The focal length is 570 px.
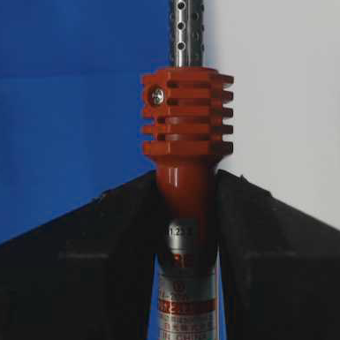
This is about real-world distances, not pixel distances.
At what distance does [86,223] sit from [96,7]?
0.222 m

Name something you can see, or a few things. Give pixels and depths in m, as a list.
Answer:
- handle (186, 124): 0.143 m

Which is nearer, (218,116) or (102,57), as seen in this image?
(218,116)

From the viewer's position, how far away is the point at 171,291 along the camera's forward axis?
14.9 centimetres

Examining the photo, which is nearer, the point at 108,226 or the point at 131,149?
the point at 108,226

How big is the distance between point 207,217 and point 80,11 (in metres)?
0.188

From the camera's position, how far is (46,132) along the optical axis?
29.8 centimetres

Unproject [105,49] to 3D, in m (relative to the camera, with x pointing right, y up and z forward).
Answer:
(-0.033, 0.062, 0.299)

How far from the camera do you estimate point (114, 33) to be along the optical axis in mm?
299

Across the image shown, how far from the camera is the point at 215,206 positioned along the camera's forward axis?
151 mm

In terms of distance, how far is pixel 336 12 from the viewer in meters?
0.284

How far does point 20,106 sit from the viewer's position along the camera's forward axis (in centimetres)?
30.1

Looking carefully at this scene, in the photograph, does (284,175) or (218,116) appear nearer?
(218,116)

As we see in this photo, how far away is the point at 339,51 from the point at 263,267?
0.743 feet

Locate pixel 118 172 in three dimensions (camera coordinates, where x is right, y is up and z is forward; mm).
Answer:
(-26, -1, 294)

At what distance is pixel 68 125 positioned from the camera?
0.977ft

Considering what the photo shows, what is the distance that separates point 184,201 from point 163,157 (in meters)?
0.013

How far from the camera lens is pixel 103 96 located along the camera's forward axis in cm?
29.7
